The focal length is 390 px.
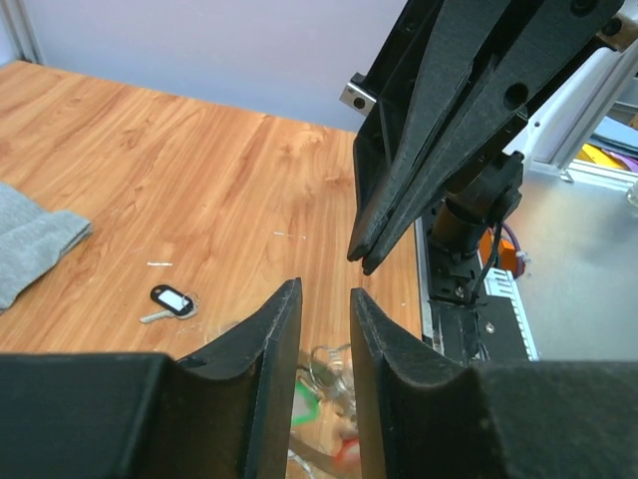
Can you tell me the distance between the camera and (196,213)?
0.49m

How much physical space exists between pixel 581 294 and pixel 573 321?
5.7 cm

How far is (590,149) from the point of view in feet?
3.59

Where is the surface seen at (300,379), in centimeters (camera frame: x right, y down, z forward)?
(-2.3, 12.6, 36.0)

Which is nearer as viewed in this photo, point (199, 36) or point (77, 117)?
point (77, 117)

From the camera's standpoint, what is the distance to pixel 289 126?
2.233ft

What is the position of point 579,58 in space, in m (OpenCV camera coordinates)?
(0.099, -0.071, 0.149)

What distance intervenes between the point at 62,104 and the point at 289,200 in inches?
15.92

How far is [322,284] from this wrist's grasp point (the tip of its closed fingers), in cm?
29.7

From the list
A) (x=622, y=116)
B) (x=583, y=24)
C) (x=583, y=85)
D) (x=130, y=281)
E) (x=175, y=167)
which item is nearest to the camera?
(x=583, y=24)

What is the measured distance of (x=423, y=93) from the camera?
0.445ft

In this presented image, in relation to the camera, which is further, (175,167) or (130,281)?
(175,167)

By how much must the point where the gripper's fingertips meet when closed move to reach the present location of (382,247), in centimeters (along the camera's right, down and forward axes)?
(2.1, -1.7, -0.9)

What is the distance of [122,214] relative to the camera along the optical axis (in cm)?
46.7

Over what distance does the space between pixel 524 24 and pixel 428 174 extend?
0.192 ft

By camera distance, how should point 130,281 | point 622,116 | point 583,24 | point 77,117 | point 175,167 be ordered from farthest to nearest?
point 622,116 > point 77,117 > point 175,167 > point 130,281 > point 583,24

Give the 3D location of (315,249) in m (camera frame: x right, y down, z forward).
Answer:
(-0.012, 0.008, 0.482)

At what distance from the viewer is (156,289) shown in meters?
0.40

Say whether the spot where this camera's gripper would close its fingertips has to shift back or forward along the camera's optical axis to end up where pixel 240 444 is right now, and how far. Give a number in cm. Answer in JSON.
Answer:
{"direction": "back", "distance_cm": 8.9}

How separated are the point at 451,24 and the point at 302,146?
0.53m

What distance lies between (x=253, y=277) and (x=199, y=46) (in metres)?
0.47

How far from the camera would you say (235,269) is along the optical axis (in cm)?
43.9

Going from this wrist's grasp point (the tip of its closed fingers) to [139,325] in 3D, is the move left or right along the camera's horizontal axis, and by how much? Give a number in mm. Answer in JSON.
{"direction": "left", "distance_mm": 178}

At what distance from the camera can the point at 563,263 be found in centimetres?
54.6

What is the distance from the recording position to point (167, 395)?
3.5 cm

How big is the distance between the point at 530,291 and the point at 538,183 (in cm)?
28.8

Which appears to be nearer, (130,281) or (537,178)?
(130,281)
